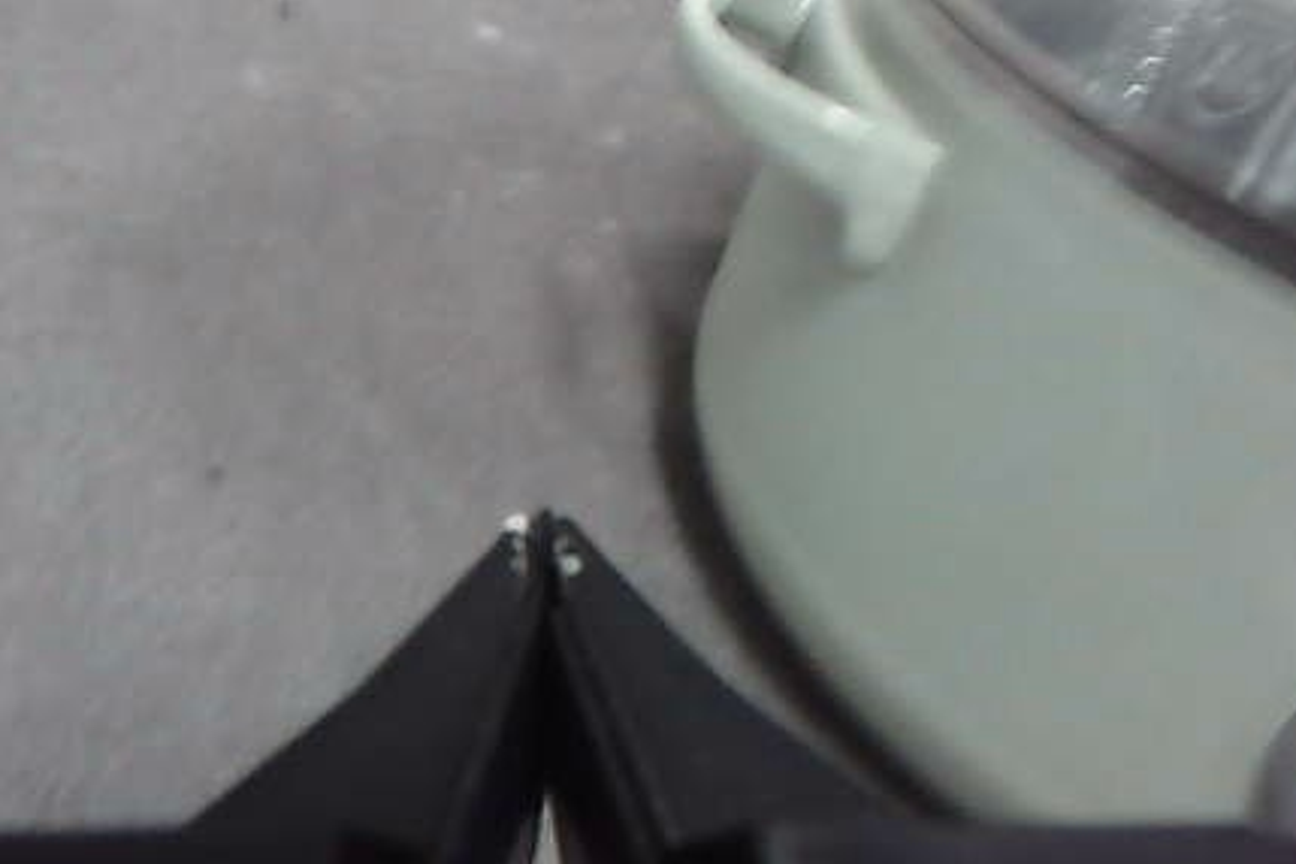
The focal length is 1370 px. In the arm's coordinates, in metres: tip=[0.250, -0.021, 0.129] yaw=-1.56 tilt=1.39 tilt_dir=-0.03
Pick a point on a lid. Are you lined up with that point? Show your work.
Lid: pixel (1203, 13)
Spot straight below the gripper: below the picture
Gap right in the picture ≈ 0.173 m
Gap up in the picture ≈ 0.238 m
Picture right, in the arm's axes = (cos(yaw), sin(yaw)) = (cos(-1.56), sin(-1.56)) = (0.011, -1.000)
Picture up, in the arm's axes = (-sin(yaw), cos(yaw)) = (1.000, 0.011)
Move = gap right × picture right + gap up × picture up = 0.173 × (0.011, -1.000) + 0.238 × (1.000, 0.011) = (0.240, -0.170) m
Goal = tip + move = (0.250, -0.021) + (0.240, -0.170) = (0.490, -0.191) m
Distance to move = √(0.240² + (-0.170)²) = 0.294 m
Lined up (within 0.02 m)? 0.294 ≥ 0.02, so no
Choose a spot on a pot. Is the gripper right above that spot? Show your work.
Pot: pixel (1064, 436)
Spot straight below the gripper: below the picture
Gap right in the picture ≈ 0.091 m
Gap up in the picture ≈ 0.075 m
Picture right, in the arm's axes = (cos(yaw), sin(yaw)) = (cos(-1.56), sin(-1.56)) = (0.011, -1.000)
Picture up, in the arm's axes = (-sin(yaw), cos(yaw)) = (1.000, 0.011)
Move = gap right × picture right + gap up × picture up = 0.091 × (0.011, -1.000) + 0.075 × (1.000, 0.011) = (0.076, -0.090) m
Goal = tip + move = (0.250, -0.021) + (0.076, -0.090) = (0.326, -0.111) m
Distance to move = √(0.076² + (-0.090)²) = 0.118 m
Lined up (within 0.02 m)? 0.118 ≥ 0.02, so no
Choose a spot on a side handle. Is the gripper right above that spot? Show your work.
Side handle: pixel (805, 110)
Spot straight below the gripper: below the picture
Gap right in the picture ≈ 0.045 m
Gap up in the picture ≈ 0.118 m
Picture right, in the arm's axes = (cos(yaw), sin(yaw)) = (cos(-1.56), sin(-1.56)) = (0.011, -1.000)
Picture up, in the arm's axes = (-sin(yaw), cos(yaw)) = (1.000, 0.011)
Move = gap right × picture right + gap up × picture up = 0.045 × (0.011, -1.000) + 0.118 × (1.000, 0.011) = (0.118, -0.044) m
Goal = tip + move = (0.250, -0.021) + (0.118, -0.044) = (0.368, -0.065) m
Distance to move = √(0.118² + (-0.044)²) = 0.126 m
Lined up (within 0.02 m)? 0.126 ≥ 0.02, so no
